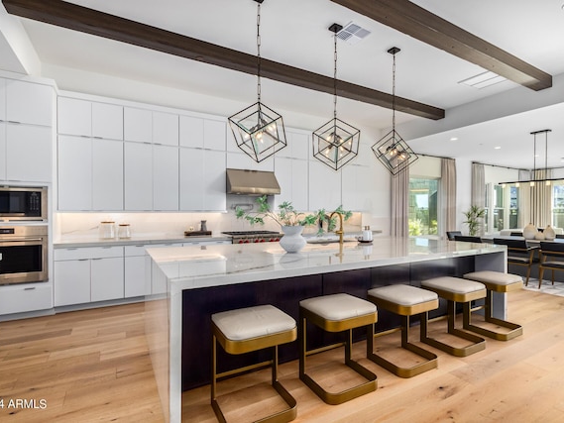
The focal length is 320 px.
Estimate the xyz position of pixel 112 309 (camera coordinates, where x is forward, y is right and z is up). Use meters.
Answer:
(4.25, -2.20, -1.27)

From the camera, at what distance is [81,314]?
13.3ft

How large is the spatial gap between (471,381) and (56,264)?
4.55 meters

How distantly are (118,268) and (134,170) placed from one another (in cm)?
139

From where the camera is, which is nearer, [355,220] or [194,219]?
[194,219]

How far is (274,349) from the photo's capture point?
87.7 inches

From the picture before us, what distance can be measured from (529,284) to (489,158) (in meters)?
4.49

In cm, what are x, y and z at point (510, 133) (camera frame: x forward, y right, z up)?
(590, 435, 149)

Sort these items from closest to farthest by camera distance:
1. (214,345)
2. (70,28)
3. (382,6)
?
(214,345), (382,6), (70,28)

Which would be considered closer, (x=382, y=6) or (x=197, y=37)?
(x=382, y=6)

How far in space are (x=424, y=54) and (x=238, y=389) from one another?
4058 millimetres

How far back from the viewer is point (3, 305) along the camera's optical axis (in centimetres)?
375

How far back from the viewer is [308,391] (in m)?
2.26

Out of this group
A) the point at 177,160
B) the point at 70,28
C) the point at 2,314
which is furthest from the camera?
the point at 177,160

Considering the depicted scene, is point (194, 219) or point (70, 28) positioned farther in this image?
point (194, 219)

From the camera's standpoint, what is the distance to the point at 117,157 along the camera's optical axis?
4.59 meters

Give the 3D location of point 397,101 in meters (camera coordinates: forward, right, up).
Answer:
(5.28, 1.95, 1.84)

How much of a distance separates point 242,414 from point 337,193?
506 centimetres

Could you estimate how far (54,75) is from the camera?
174 inches

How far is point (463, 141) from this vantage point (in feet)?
21.6

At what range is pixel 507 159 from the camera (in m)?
8.93

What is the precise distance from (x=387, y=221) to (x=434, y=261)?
4.03 m

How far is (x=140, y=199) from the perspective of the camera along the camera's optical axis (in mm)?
4742
